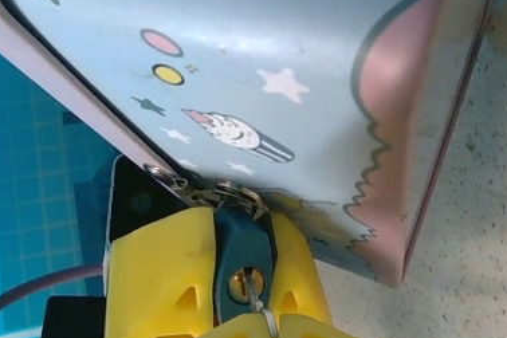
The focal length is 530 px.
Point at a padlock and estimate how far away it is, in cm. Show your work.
Position in the image: (242, 251)
Endpoints: (217, 264), (274, 265)
Span in the image = √((274 - 217)² + (265 - 264)²) = 57 px
Actual span ≈ 1.3 cm
Depth = focal length · actual span / span in the image = 530 · 1.3 / 57 = 12.1 cm
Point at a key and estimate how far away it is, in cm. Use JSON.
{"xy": [271, 323], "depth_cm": 8.6}
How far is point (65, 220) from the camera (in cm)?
73.2
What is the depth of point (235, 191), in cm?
12.7
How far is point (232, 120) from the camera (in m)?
0.09
